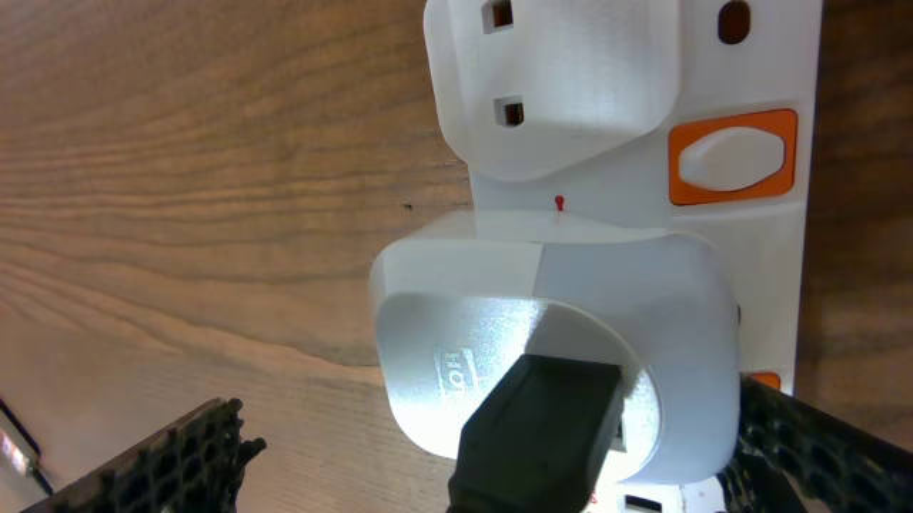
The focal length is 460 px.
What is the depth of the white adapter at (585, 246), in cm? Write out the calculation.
Actual size: about 7.5 cm
Endpoints: (416, 234), (800, 262)
Size in the image = sqrt((800 - 416)^2 + (262 - 234)^2) = 385 px
Distance = focal length * actual size / size in the image = 460 * 7.5 / 385 = 9.0 cm
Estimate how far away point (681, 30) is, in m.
0.08
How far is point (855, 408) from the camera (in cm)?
11.1
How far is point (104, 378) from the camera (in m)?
0.31
